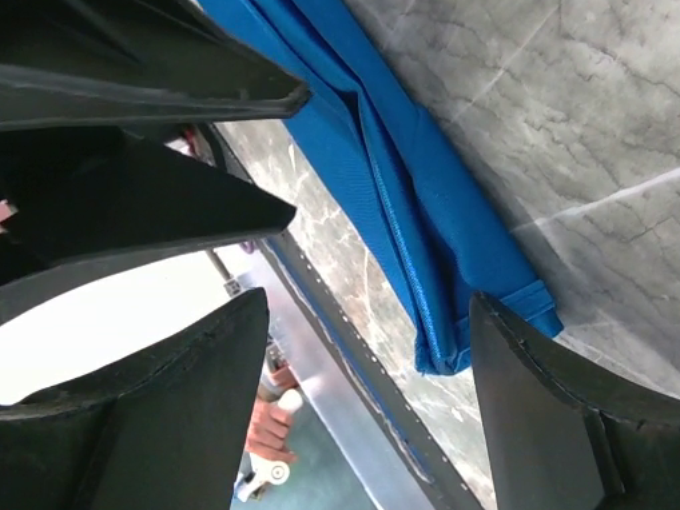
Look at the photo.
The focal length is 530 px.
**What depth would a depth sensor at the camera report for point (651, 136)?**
101mm

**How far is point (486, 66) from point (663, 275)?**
68mm

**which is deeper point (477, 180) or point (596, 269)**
point (477, 180)

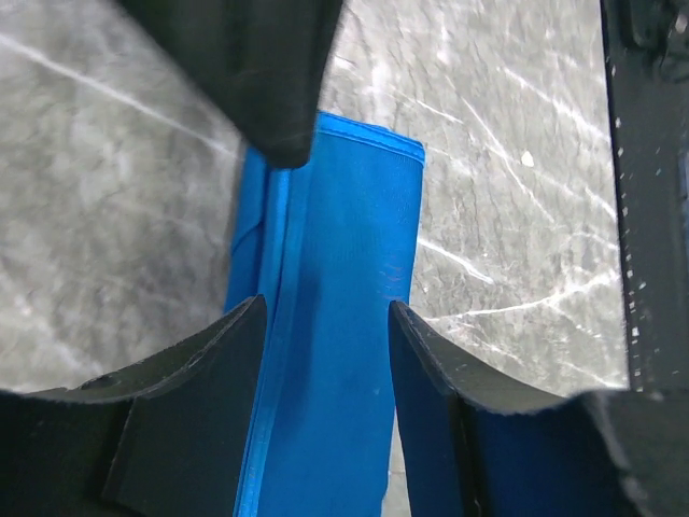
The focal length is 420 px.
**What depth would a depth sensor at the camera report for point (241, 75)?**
103mm

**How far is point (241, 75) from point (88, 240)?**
117mm

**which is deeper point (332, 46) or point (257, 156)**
point (257, 156)

